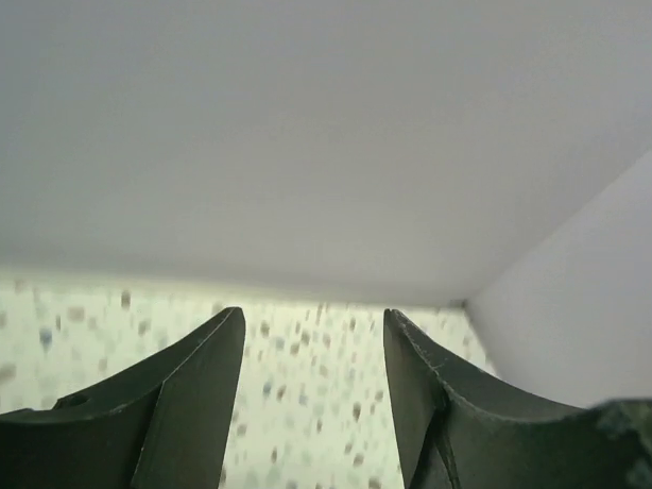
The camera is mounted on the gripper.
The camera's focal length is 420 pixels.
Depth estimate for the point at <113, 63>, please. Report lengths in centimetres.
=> 37.9 cm.
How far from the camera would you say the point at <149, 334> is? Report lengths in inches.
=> 21.6 in.
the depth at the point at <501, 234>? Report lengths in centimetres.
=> 80.0 cm.
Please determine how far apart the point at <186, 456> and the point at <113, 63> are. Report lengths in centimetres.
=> 39.4 cm.
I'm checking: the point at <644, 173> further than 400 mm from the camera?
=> Yes.
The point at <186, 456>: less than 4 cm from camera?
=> No.
